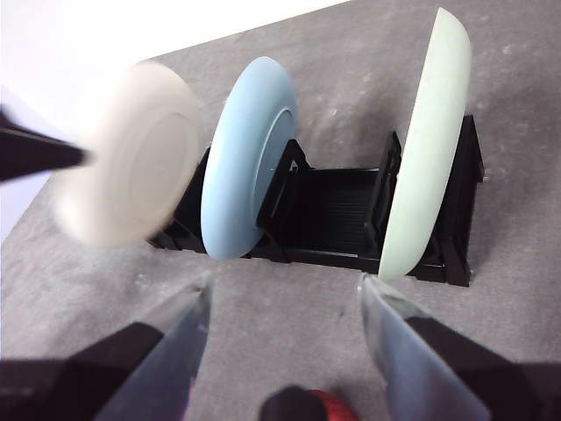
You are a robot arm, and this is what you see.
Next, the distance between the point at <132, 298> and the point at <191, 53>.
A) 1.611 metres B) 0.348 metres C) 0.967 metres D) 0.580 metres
D

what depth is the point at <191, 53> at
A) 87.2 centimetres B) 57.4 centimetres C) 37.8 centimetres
A

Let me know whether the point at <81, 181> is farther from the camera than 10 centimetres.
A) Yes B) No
A

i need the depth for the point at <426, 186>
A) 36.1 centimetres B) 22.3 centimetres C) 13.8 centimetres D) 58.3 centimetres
B

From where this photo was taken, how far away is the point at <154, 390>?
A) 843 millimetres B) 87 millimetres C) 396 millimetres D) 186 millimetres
B

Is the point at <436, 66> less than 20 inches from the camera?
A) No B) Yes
B

